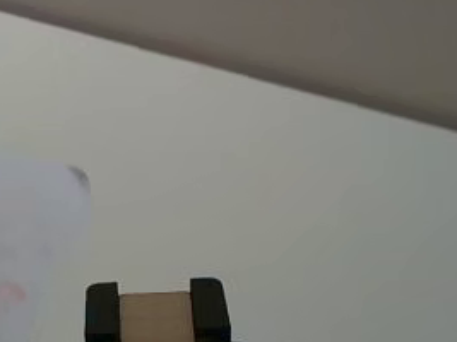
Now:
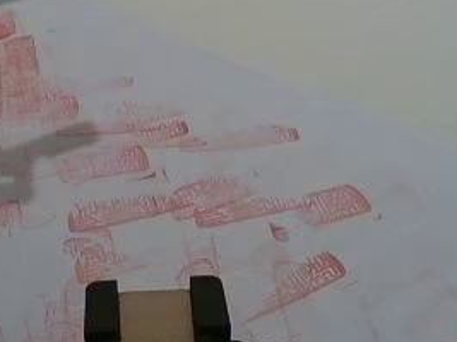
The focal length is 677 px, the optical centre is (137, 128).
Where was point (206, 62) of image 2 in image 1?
out of view
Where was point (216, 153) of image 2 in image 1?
out of view
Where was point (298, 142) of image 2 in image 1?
out of view
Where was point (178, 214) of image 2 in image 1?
out of view
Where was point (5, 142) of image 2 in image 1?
out of view
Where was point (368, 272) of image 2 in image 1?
out of view
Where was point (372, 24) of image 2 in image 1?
out of view
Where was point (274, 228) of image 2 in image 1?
out of view
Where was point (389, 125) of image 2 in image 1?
out of view
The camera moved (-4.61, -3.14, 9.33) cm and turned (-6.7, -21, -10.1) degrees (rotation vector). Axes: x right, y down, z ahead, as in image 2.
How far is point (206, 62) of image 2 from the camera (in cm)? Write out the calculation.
Same point in image 1: out of view, so can't triangulate
Estimated depth ≈ 25.9 cm
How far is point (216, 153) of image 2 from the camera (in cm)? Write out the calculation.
Same point in image 1: out of view, so can't triangulate
Estimated depth ≈ 23.4 cm
